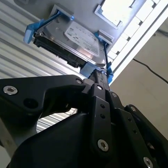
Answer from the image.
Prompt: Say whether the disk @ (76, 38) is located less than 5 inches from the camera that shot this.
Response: no

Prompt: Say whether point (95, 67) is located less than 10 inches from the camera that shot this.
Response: yes

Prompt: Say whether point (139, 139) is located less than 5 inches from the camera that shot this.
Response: yes

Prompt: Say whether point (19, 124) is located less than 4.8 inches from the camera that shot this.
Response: yes

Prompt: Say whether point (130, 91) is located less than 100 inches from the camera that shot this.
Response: yes

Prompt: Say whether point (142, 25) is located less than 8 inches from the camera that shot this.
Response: no

